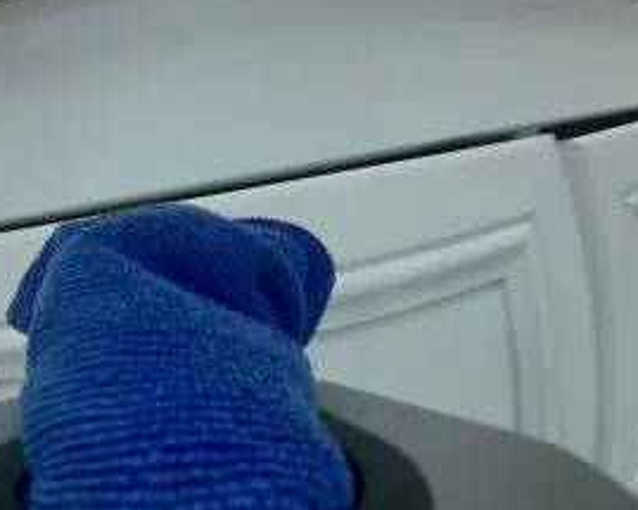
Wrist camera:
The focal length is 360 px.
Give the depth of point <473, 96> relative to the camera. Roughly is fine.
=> About 5 inches
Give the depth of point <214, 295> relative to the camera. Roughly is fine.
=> About 3 inches
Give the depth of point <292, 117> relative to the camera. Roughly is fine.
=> About 4 inches
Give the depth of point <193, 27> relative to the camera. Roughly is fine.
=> About 4 inches
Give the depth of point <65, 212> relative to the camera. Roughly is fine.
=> About 4 inches
